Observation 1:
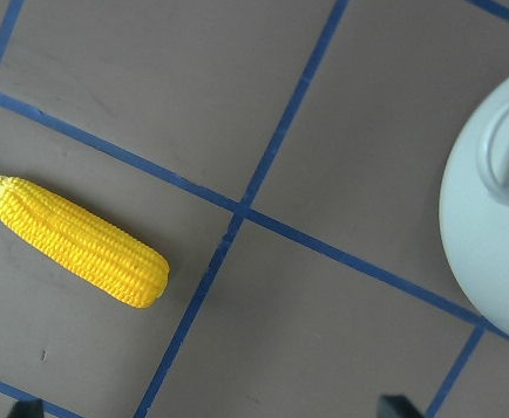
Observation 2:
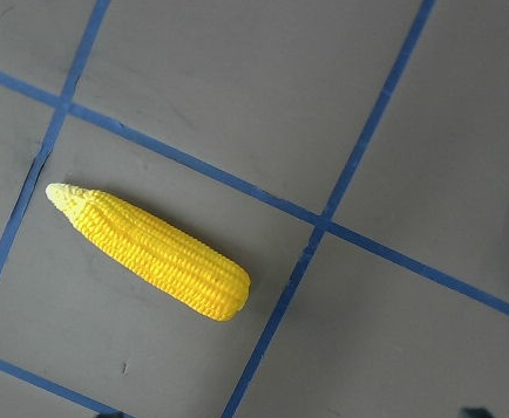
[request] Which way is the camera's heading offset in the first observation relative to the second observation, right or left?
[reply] Right.
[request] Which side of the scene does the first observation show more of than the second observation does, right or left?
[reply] Right.
